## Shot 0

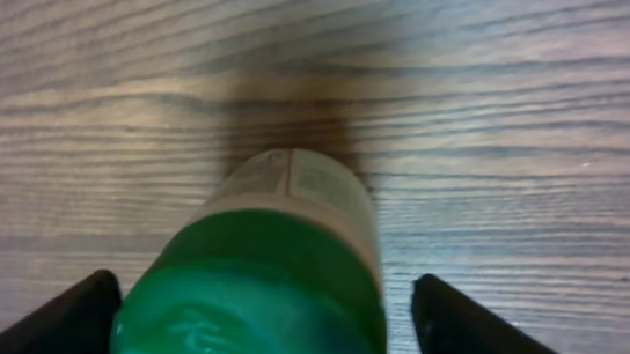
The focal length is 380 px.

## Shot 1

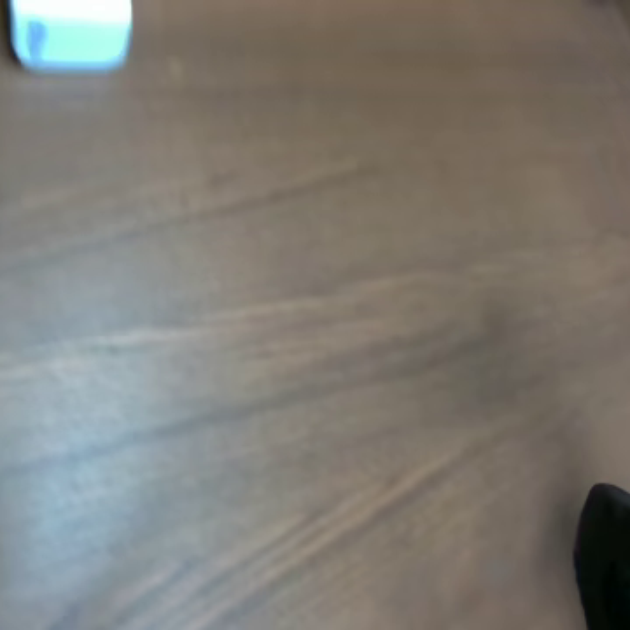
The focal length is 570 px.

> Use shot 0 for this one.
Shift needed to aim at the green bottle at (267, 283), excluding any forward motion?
Just 0.1 centimetres to the left and 2.0 centimetres up.
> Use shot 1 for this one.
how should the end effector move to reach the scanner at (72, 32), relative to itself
Travel 13.5 centimetres to the left, 7.7 centimetres up and 41.5 centimetres forward.
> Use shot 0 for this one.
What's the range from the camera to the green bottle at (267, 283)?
Its depth is about 6.9 centimetres.
